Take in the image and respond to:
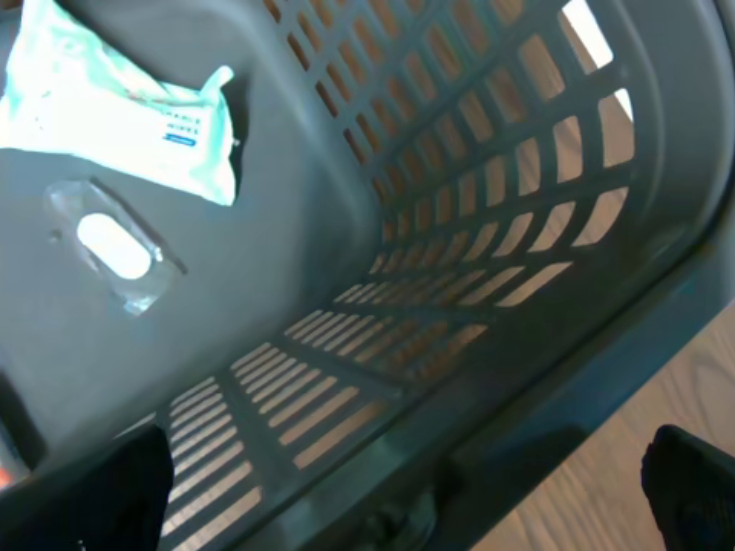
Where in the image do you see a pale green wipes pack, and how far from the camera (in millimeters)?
[118, 106], 298 millimeters

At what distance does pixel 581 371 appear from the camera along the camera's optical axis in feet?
0.330

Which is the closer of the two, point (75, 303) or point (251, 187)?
point (75, 303)

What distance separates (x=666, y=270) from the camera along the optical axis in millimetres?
114

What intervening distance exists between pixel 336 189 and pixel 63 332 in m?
0.186

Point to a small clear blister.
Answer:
(114,251)

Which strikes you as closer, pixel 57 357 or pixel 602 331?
pixel 602 331

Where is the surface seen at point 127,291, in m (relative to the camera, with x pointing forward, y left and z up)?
(0.304, 0.141, -0.010)

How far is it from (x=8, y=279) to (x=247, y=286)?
127 millimetres

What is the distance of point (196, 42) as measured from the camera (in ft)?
1.089

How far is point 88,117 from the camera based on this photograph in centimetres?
29.6

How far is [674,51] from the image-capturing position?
0.427 ft

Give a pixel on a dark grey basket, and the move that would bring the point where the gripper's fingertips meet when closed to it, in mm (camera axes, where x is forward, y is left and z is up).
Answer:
[631, 291], offset (17, -56, 30)

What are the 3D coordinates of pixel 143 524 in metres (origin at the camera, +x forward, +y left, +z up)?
(0.093, 0.041, -0.045)

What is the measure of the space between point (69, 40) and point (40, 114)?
0.144 ft

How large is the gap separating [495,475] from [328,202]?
0.274m

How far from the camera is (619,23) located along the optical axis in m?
0.140

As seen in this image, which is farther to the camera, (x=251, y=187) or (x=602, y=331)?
(x=251, y=187)

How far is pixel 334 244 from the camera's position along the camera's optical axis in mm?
347

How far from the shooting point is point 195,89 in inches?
13.01
